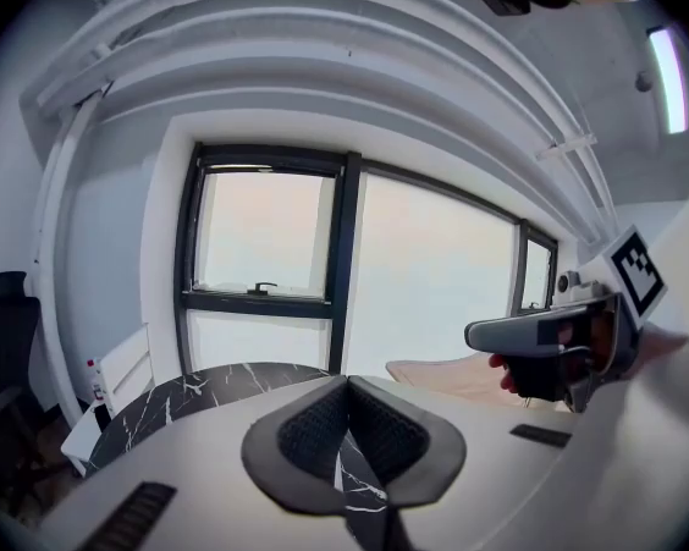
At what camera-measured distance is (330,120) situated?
27.47 inches

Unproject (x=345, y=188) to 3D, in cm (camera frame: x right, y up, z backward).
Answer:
(0.2, 47.4, -95.8)

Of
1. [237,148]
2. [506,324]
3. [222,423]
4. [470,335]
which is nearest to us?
[222,423]

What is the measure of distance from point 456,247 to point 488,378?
3.060 feet

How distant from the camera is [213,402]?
0.395m

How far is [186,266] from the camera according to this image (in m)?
0.841

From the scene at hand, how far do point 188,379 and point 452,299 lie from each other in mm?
1547

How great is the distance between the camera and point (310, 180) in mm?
1015

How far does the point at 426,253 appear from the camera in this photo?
3.858 ft

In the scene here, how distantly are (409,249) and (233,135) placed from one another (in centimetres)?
123.1

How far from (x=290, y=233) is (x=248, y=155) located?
512mm

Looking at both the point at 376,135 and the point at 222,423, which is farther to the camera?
the point at 376,135

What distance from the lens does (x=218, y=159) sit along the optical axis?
0.837 metres

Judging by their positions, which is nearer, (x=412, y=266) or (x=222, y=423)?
(x=222, y=423)

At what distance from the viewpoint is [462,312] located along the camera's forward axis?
49.46 inches

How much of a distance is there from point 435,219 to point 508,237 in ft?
2.920

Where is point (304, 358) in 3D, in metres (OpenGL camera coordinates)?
(-0.242, -0.502, -1.039)

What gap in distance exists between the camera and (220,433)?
0.043 meters

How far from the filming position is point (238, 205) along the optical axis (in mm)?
949

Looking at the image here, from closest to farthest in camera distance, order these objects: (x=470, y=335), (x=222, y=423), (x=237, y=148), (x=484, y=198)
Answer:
(x=222, y=423) < (x=470, y=335) < (x=237, y=148) < (x=484, y=198)

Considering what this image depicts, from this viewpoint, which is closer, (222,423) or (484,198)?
(222,423)

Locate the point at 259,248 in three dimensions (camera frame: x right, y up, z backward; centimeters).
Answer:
(-47.7, 15.5, -98.6)

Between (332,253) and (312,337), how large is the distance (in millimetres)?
507
